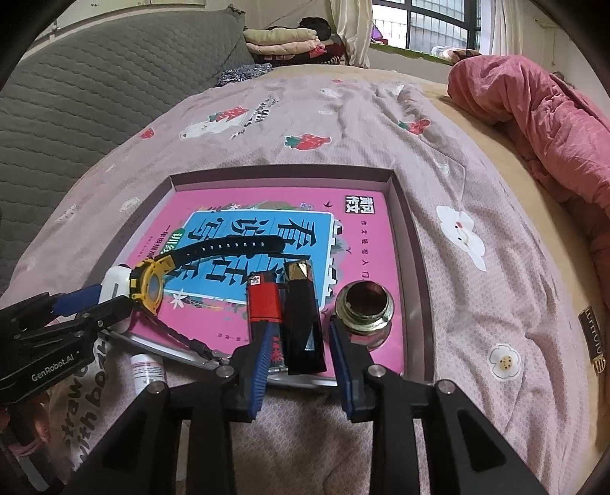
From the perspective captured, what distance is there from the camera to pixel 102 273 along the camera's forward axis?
18.1 cm

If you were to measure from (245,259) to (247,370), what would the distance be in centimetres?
13.4

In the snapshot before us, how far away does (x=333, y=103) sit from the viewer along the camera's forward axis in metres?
0.473

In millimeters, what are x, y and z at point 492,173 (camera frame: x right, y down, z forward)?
(340, -144, 312)

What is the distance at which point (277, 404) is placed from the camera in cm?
12.0

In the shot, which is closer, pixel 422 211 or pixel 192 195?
pixel 422 211

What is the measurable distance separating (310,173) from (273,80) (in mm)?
696

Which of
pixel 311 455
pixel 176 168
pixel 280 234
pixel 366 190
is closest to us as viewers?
pixel 311 455

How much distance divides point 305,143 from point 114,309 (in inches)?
13.23

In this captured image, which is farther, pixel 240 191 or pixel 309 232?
pixel 240 191

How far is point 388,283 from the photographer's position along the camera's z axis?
17.5 cm

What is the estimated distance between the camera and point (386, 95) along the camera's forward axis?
0.538m

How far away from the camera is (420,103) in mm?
427

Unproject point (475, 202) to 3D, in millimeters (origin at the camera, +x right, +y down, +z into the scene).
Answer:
(225, -65, 247)

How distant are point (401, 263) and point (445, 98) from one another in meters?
0.970

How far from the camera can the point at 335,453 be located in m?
0.099

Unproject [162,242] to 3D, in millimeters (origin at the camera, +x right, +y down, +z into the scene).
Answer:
(-160, -8, 229)

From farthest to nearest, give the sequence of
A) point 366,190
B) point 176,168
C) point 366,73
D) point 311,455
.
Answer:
1. point 366,73
2. point 176,168
3. point 366,190
4. point 311,455

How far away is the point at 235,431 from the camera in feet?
0.361

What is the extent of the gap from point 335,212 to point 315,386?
174mm

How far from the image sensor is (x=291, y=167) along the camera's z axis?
10.40 inches

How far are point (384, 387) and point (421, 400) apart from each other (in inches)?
0.60

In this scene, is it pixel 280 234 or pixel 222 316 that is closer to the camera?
pixel 222 316
